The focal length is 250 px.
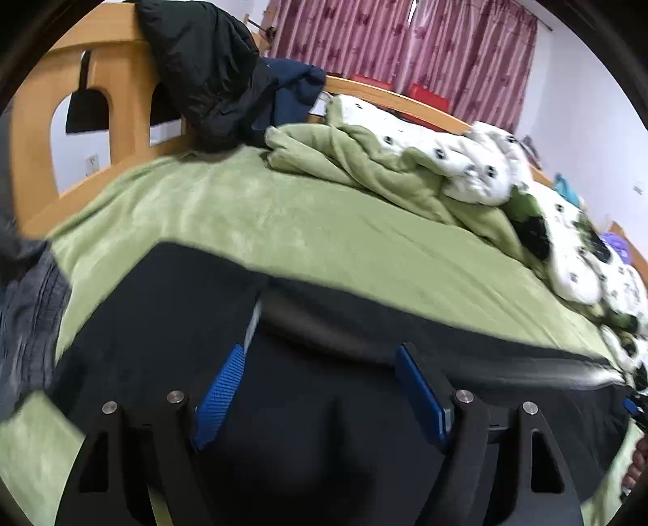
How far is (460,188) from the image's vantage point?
17.64 inches

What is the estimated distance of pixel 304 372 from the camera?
0.184 m

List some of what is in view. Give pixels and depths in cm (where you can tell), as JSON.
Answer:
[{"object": "green bedcover", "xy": [316, 226], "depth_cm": 36.0}, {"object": "bunched green blanket", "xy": [364, 161], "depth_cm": 46.6}, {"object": "wooden bed rail", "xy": [36, 121]}]

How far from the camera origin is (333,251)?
12.71 inches

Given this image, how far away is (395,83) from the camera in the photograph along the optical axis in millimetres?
1408

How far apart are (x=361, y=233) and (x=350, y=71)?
187.6cm

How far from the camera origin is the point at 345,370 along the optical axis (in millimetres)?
191

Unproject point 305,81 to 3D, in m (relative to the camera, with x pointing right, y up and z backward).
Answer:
(-0.042, 0.588, -0.558)

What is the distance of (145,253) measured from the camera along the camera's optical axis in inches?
9.04

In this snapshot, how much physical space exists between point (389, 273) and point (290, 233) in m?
0.142

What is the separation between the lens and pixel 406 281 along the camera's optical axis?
0.309 metres

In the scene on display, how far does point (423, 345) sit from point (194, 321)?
211 mm

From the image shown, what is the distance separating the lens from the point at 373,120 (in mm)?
555

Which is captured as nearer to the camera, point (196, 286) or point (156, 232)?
point (196, 286)

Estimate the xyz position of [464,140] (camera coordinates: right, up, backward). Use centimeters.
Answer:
(31.0, 30.4, -40.5)

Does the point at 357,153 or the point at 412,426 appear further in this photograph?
the point at 357,153

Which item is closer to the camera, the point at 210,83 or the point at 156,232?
the point at 156,232

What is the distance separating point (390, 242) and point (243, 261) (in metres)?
0.224
